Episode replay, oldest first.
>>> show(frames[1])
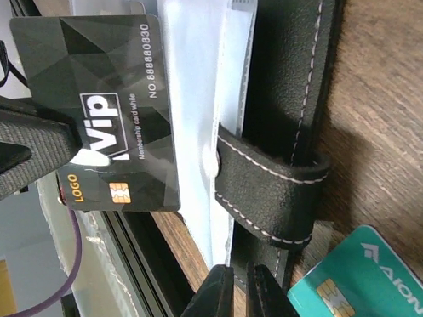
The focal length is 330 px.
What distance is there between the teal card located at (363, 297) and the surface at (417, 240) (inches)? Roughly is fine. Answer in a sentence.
Measured point to point, the teal card located at (363, 297) and the surface at (417, 240) are 1in apart.
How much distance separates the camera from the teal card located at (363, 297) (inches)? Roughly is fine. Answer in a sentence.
In this image, the depth of the teal card located at (363, 297) is roughly 3in.
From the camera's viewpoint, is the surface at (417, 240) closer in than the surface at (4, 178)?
Yes
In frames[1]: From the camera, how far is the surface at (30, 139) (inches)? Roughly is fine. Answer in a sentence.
The depth of the surface at (30, 139) is 5in.
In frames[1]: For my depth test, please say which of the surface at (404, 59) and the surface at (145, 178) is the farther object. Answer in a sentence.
Between the surface at (404, 59) and the surface at (145, 178), the greater distance from the camera belongs to the surface at (145, 178).
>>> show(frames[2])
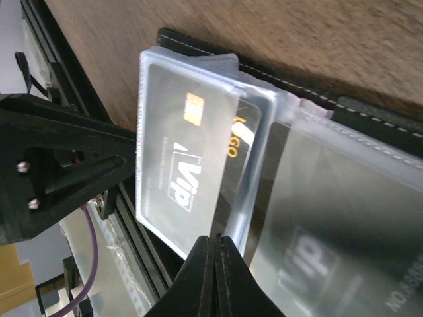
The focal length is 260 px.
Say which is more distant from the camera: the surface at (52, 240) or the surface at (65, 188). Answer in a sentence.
Between the surface at (65, 188) and the surface at (52, 240), the one that lies farther from the camera is the surface at (52, 240).
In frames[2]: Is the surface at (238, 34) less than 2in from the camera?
No
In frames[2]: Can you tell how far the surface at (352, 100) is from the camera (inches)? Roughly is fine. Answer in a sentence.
Looking through the camera, the surface at (352, 100) is about 3in away.
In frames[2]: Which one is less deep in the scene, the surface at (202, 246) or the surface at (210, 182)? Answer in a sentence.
Measured from the camera, the closer of the surface at (202, 246) and the surface at (210, 182) is the surface at (202, 246).
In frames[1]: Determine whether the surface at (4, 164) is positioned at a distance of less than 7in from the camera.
Yes
